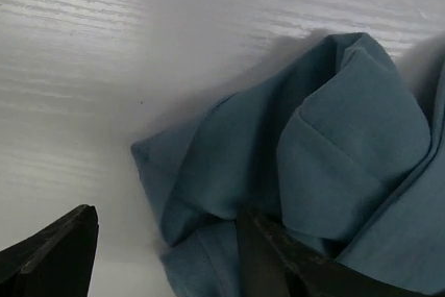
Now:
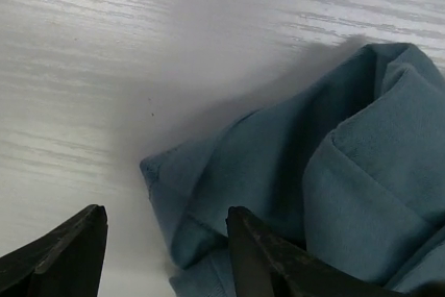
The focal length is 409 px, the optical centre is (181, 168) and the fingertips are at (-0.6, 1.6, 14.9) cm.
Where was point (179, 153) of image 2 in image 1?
[166, 136]
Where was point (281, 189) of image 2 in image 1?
[258, 165]
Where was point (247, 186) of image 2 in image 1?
[228, 163]
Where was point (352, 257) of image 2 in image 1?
[322, 219]
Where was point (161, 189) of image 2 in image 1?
[151, 170]
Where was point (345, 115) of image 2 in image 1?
[310, 92]
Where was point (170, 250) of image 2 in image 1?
[159, 228]
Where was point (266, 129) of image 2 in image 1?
[243, 110]
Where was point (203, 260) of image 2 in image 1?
[190, 236]
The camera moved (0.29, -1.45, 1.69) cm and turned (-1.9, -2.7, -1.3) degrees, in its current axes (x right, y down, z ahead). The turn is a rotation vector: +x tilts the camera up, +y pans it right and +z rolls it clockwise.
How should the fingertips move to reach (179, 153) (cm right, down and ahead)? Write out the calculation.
Match in image 1: (166, 136)
Lens distortion: small
With the camera's turn undone = (166, 136) rotated by (1.9, 2.7, 1.3) degrees = (186, 122)
Parallax in y = 122 - 153 = -31 px
Pixels from centre = 122 - 168 = -46 px
Depth = (focal length * move down - pixels from centre * move ahead) / parallax = (409 * (-1.45) - (-46) * 1.69) / (-31) = (-593.05 - (-77.74)) / (-31) = -515.31 / (-31) = 16.6 cm
Right of the camera = (x - centre x) * depth / focal length = (179 - 181) * 16.6 / 409 = -0.1 cm
Down from the camera = (y - centre y) * depth / focal length = (153 - 168) * 16.6 / 409 = -0.6 cm
From the fingertips = (right, down, depth) - fingertips = (-0.1, -0.6, 16.6) - (-0.6, 1.6, 14.9) = (0.5, -2.2, 1.7) cm
Would the fingertips close on that exact spot? no
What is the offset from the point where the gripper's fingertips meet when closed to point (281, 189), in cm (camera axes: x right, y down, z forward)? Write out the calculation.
Match in image 1: (258, 165)
Lens distortion: small
With the camera's turn undone = (258, 165) rotated by (1.9, 2.7, 1.3) degrees = (278, 153)
Parallax in y = 153 - 189 = -36 px
Pixels from centre = 153 - 168 = -15 px
Depth = (focal length * move down - pixels from centre * move ahead) / parallax = (409 * (-1.45) - (-15) * 1.69) / (-36) = (-593.05 - (-25.35)) / (-36) = -567.7 / (-36) = 15.8 cm
Right of the camera = (x - centre x) * depth / focal length = (281 - 181) * 15.8 / 409 = 3.9 cm
Down from the camera = (y - centre y) * depth / focal length = (189 - 168) * 15.8 / 409 = 0.8 cm
From the fingertips = (right, down, depth) - fingertips = (3.9, 0.8, 15.8) - (-0.6, 1.6, 14.9) = (4.5, -0.8, 0.9) cm
Would the fingertips close on that exact spot? maybe
